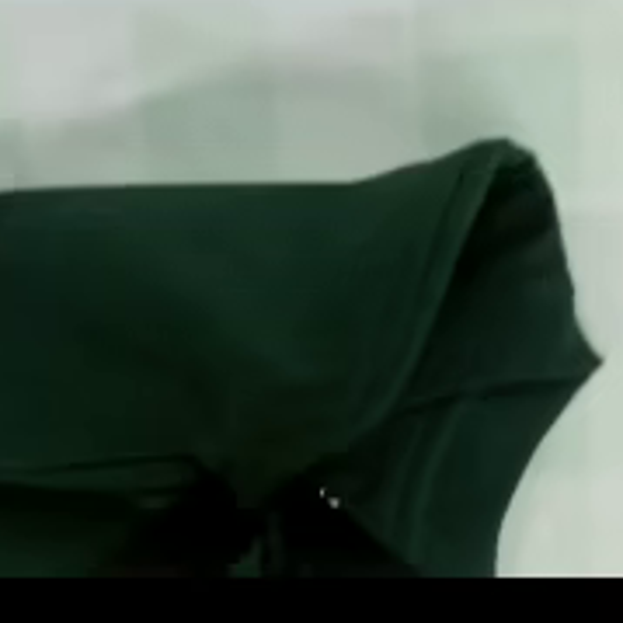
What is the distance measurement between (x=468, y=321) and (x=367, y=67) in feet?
0.243

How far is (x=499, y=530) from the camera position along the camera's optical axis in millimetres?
233

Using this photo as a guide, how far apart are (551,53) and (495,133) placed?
0.023 meters

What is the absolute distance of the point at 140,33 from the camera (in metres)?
0.223

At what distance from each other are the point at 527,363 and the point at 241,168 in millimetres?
95

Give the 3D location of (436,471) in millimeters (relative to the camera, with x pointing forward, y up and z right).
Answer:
(227, -45, 35)

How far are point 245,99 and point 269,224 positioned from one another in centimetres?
3.5

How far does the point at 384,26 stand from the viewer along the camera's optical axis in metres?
0.212

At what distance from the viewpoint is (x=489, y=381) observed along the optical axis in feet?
0.736

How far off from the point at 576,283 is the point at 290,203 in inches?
3.13

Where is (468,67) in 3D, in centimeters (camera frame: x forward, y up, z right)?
(21.1, 6.2, 4.0)

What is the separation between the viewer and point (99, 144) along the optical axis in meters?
0.232

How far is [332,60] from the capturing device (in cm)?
21.6

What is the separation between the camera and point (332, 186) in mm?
227

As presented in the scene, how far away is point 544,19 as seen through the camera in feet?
0.676

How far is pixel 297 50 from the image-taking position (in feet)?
0.712

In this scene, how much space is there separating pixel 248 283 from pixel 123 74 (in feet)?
0.229

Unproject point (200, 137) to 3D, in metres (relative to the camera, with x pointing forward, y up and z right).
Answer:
(0.226, 0.050, -0.032)
